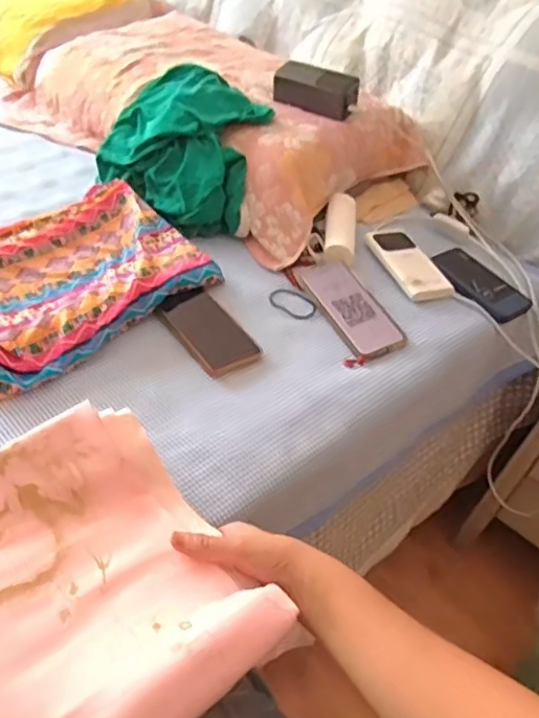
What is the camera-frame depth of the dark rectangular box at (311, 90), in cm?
94.0
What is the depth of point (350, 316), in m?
0.796
